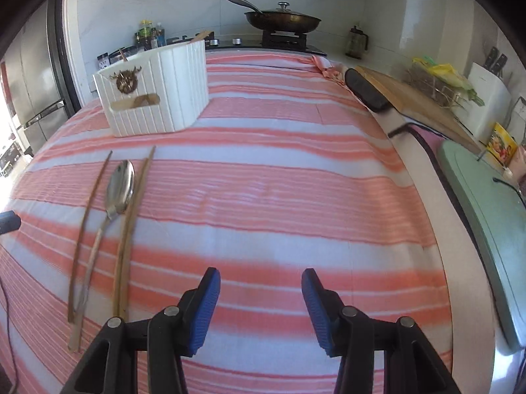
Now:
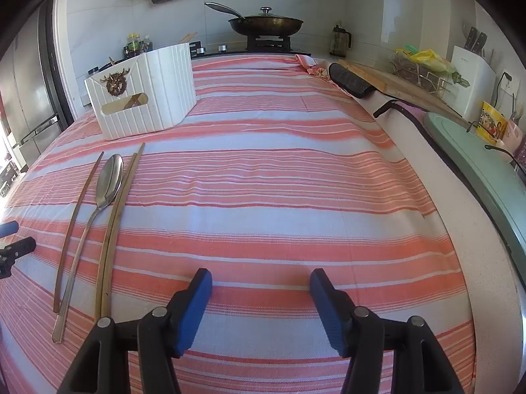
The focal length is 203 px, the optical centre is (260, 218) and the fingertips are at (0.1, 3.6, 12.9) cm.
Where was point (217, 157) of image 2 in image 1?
[230, 171]
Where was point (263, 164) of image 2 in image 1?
[276, 184]
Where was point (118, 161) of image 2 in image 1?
[128, 168]
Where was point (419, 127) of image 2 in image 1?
[432, 158]
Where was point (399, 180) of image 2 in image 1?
[405, 210]
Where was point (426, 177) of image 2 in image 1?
[431, 207]
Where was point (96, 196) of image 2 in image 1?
[106, 203]
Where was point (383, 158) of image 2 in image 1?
[392, 183]
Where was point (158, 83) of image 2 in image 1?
[171, 85]
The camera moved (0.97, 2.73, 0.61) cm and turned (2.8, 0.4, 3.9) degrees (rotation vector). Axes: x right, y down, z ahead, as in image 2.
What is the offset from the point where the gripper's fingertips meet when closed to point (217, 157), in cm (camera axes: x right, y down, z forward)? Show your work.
Match in image 1: (230, 171)
Lens distortion: too large to triangulate
Depth: about 20.1 cm
Right of the camera: about -4.4 cm
Down from the camera: about -6.3 cm
Offset = (right, down, depth) - fingertips = (-4.4, -6.3, 20.1) - (0.1, 3.6, 12.9) = (-4.5, -9.9, 7.2) cm
Would closing now pinch that exact spot? no
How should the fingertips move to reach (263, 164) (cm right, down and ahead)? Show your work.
Match in image 1: (276, 184)
Lens distortion: small
With the camera's turn undone = (276, 184) rotated by (-2.8, -0.4, -3.9) degrees = (272, 193)
Shift in y = 193 - 164 = 29 px
Pixels from centre = 193 - 218 = -25 px
Depth = (focal length * move down - pixels from centre * move ahead) / shift = (203 * 2.73 - (-25) * 0.61) / 29 = (554.19 - (-15.25)) / 29 = 569.44 / 29 = 19.6 cm
Right of the camera = (x - centre x) * depth / focal length = (263 - 260) * 19.6 / 203 = 0.3 cm
Down from the camera = (y - centre y) * depth / focal length = (164 - 218) * 19.6 / 203 = -5.2 cm
Offset = (right, down, depth) - fingertips = (0.3, -5.2, 19.6) - (0.1, 3.6, 12.9) = (0.2, -8.8, 6.7) cm
Would closing now pinch that exact spot? no
